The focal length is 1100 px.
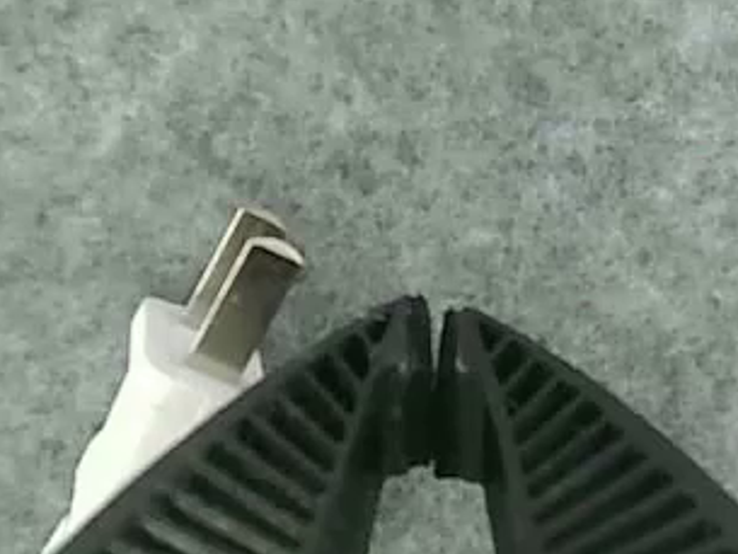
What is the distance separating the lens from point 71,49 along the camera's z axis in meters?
0.133

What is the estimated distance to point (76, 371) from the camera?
135 millimetres

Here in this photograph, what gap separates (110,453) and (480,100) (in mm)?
59

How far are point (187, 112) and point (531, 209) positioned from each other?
4.4 cm

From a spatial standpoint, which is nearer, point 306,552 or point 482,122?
point 306,552

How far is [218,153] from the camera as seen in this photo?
134 millimetres

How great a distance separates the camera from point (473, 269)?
13.7cm

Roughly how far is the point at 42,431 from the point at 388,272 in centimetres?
4.4

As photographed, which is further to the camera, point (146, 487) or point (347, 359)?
point (347, 359)

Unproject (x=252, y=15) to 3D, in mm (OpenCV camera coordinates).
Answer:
(-14, -32, 134)

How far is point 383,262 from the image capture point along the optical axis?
137 mm

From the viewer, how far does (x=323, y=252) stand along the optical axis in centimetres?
13.6

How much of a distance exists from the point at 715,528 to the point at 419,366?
1.51 inches

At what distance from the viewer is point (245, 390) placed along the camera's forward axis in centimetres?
11.2

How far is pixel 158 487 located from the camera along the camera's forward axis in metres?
0.100

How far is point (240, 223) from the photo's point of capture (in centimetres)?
13.2

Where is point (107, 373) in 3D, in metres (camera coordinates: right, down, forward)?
(-0.030, 0.011, 0.136)

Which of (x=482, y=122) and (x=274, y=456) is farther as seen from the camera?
(x=482, y=122)

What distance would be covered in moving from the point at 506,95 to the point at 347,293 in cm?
3.2

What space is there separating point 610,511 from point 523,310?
0.044m

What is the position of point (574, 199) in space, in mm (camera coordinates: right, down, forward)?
(26, -10, 137)
